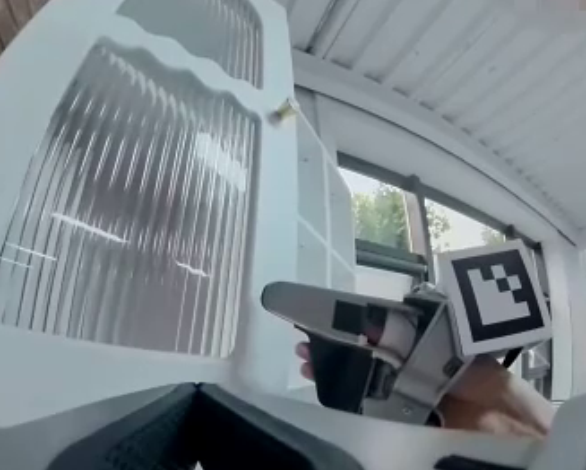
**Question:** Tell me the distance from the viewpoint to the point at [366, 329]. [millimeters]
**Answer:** ~176 millimeters

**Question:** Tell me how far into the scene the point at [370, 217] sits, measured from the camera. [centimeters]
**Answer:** ~198.8 centimeters

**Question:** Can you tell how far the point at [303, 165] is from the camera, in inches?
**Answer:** ~32.9 inches

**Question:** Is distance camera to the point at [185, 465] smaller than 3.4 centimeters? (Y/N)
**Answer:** N

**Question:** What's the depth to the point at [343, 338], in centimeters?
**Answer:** ~17.8 centimeters

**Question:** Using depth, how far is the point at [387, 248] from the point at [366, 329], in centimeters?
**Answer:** ~177.6 centimeters

